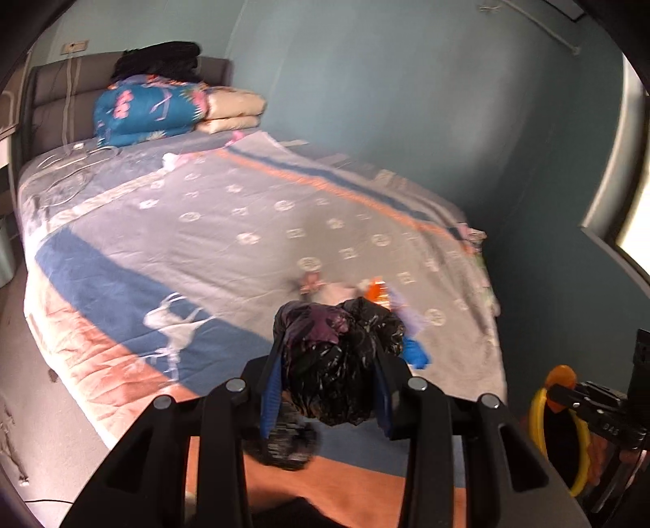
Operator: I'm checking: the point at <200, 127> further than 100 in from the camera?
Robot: no
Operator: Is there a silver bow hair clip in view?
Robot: no
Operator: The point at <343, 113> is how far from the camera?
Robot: 60.5 in
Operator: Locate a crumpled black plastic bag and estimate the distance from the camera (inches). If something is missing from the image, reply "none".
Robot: <341, 361>, 3.7 in
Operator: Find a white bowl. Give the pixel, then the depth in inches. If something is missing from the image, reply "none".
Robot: none
